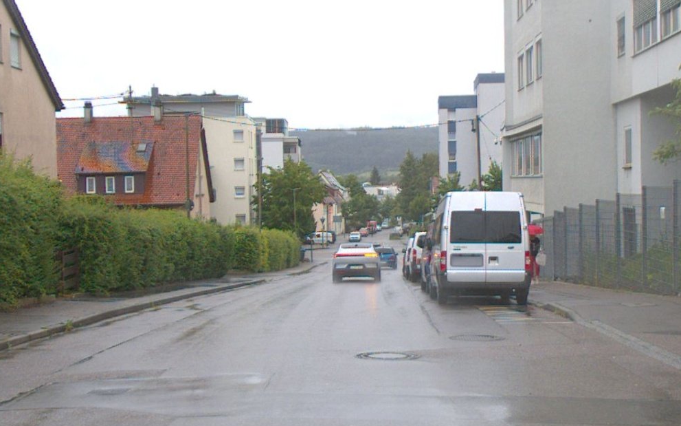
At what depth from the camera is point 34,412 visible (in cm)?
979

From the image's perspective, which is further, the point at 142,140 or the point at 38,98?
the point at 142,140

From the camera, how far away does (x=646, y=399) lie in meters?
9.59

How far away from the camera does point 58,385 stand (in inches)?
461

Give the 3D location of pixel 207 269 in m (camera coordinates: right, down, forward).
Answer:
(-5.40, 2.18, 45.25)

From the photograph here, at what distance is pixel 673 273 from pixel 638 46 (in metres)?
19.6

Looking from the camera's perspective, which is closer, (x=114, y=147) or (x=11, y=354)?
(x=11, y=354)

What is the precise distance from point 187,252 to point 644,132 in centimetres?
1684

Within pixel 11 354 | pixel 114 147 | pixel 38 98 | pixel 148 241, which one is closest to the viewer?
pixel 11 354

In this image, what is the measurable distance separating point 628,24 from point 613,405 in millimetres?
33681

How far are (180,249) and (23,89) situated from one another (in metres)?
7.20

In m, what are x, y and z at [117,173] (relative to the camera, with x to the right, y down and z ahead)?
(-13.34, -2.24, 66.98)

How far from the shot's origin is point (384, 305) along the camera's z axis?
23.3 meters

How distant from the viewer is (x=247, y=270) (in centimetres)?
6468

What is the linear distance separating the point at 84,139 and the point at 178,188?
754 cm

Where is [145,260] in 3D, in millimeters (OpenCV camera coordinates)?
(-5736, 1325, 32782)

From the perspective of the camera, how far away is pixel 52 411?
9864 millimetres

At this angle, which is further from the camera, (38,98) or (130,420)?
(38,98)

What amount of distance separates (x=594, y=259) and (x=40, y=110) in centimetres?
1926

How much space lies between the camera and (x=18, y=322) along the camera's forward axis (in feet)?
63.1

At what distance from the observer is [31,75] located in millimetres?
36901

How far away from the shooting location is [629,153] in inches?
1748

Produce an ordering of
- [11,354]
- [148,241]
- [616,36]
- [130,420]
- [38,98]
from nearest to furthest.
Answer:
[130,420], [11,354], [148,241], [38,98], [616,36]
